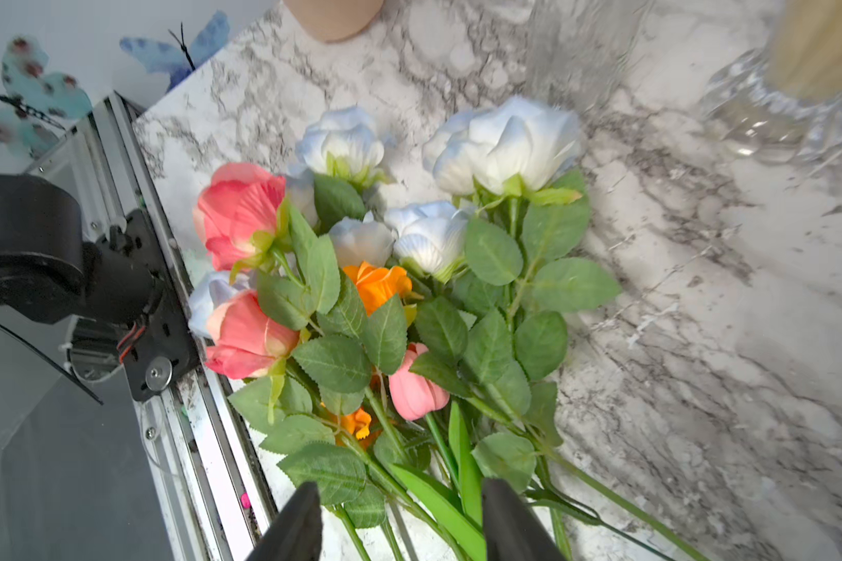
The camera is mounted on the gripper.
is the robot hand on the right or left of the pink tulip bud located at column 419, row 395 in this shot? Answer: Left.
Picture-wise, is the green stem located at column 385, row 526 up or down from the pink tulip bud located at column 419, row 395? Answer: Down.
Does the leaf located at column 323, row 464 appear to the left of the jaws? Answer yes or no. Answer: Yes.
